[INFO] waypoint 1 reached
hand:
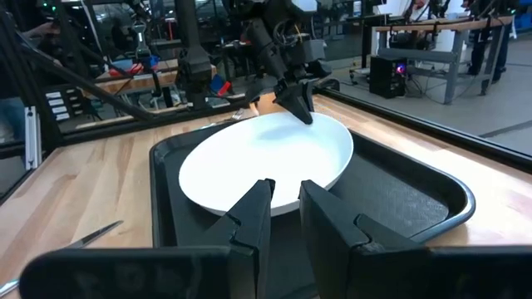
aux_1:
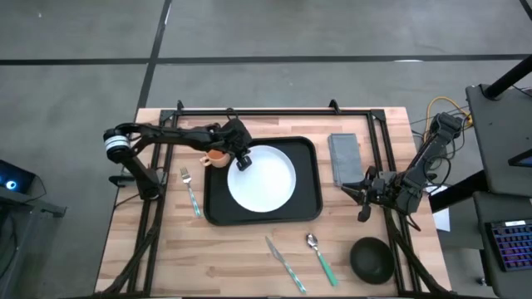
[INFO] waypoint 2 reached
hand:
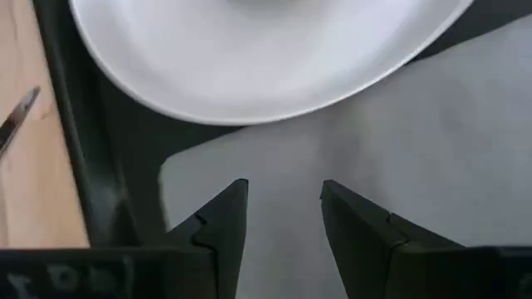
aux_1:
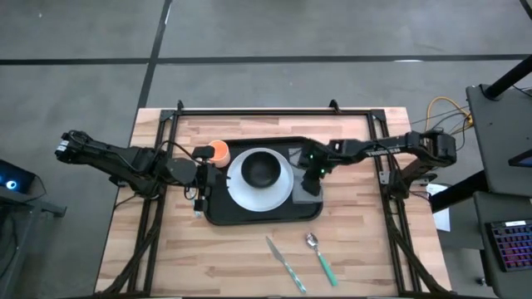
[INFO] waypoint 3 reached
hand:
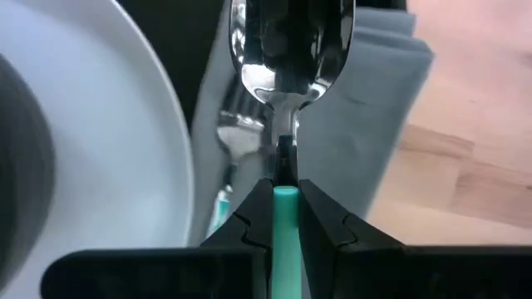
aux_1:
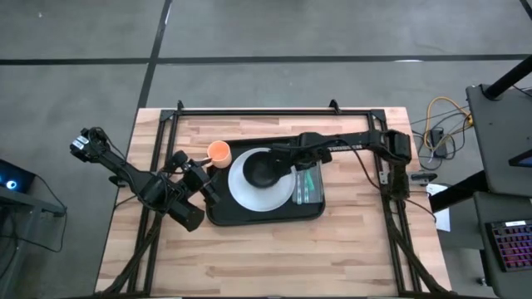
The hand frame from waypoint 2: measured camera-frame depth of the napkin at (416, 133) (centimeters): 13
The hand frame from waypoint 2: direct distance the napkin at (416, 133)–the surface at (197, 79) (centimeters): 13
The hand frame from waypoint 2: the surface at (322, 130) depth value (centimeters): 14
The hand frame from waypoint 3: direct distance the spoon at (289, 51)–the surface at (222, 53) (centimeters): 7
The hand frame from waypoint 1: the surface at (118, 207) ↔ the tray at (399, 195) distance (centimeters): 39
